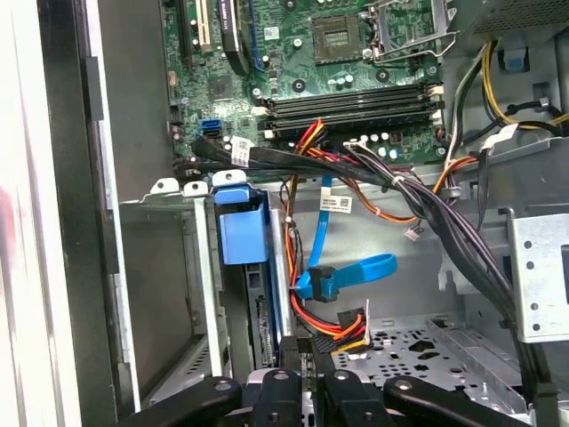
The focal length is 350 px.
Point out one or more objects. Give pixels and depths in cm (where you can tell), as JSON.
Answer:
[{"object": "cage", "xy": [170, 268], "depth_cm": 29.3}, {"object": "blue flat wire", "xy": [346, 271]}]

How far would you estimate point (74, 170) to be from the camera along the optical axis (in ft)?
0.550

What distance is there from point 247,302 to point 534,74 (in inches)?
12.87

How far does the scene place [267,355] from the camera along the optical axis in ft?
0.608

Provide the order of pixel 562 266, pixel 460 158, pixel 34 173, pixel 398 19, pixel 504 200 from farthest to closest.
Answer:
pixel 34 173 > pixel 398 19 > pixel 460 158 > pixel 504 200 > pixel 562 266

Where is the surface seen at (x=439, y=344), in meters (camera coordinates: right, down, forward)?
(0.126, 0.102, 0.281)

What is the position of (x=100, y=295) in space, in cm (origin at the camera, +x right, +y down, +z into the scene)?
(-8.7, 3.7, 16.7)

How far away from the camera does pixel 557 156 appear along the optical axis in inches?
7.08

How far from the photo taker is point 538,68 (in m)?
0.313

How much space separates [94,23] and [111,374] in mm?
172

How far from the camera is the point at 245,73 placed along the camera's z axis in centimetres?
29.4

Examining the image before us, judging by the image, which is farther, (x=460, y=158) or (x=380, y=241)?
(x=380, y=241)

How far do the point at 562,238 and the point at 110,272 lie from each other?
0.717 feet

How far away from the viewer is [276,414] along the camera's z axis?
0.090 meters

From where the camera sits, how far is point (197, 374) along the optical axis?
22.5 centimetres

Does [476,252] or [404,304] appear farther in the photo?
[404,304]

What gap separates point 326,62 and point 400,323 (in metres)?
0.248

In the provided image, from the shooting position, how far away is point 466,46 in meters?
0.300
